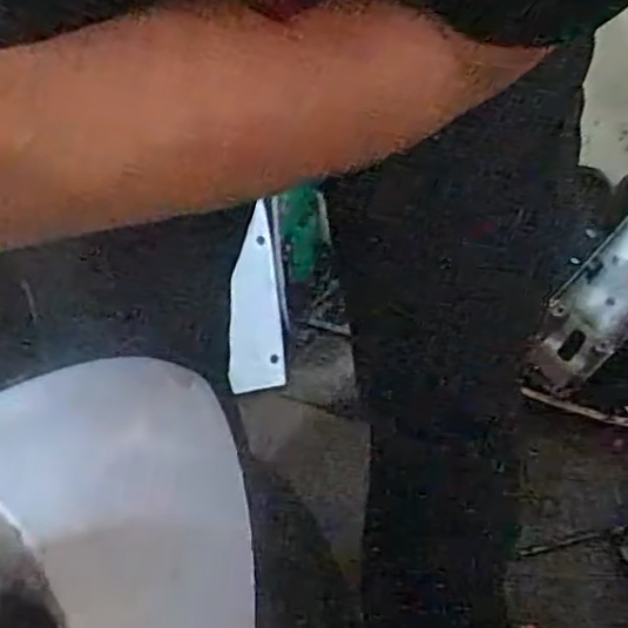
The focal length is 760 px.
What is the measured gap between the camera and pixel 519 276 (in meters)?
1.33

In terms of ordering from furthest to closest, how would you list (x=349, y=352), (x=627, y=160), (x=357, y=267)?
1. (x=357, y=267)
2. (x=349, y=352)
3. (x=627, y=160)

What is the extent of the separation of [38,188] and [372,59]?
0.381ft

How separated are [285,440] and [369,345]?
0.23 metres

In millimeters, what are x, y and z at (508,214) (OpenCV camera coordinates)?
(355, -182, 1379)

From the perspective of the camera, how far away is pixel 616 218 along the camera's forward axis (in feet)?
3.98

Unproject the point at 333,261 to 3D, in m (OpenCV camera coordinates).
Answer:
(0.040, -0.106, 1.536)

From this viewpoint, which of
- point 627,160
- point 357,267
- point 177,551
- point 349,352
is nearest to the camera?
point 177,551

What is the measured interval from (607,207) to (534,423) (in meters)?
0.38

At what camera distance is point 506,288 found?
1347 millimetres

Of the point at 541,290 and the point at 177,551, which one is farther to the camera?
the point at 541,290

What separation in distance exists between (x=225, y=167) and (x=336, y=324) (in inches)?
46.31

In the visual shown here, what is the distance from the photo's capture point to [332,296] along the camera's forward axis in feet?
4.83

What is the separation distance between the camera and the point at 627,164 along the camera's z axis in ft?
3.99

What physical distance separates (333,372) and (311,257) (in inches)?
11.32

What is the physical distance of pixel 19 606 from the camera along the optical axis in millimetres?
325

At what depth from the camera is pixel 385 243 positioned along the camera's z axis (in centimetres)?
150.6

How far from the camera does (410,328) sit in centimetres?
142.1

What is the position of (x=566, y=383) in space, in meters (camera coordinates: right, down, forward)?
(0.393, 0.108, 1.169)

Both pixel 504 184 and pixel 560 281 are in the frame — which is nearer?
pixel 560 281

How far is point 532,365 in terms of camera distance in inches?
48.27

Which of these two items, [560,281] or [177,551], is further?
[560,281]

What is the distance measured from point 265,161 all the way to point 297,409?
1058mm
